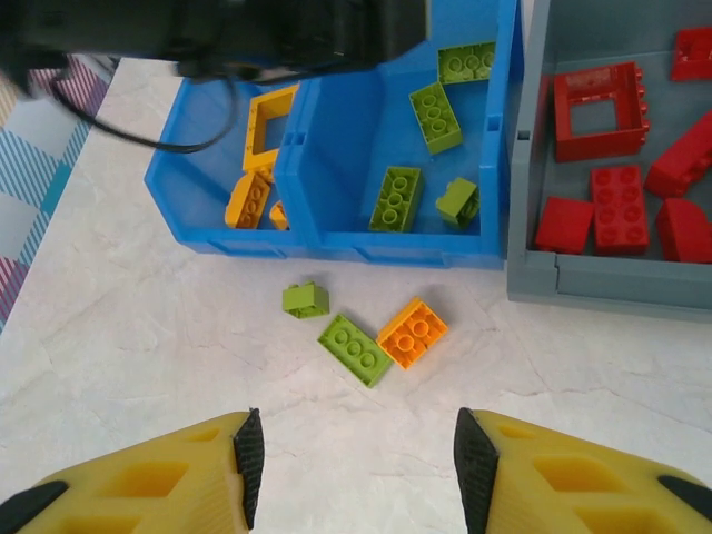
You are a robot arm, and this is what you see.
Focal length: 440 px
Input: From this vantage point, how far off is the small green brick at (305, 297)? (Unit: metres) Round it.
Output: 0.38
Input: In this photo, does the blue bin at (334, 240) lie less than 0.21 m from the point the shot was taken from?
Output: nope
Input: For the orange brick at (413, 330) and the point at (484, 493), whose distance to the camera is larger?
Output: orange brick at (413, 330)
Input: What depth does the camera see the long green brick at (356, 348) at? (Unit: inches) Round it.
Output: 14
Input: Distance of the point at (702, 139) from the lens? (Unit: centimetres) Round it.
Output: 30
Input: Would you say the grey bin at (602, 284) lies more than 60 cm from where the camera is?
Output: nope
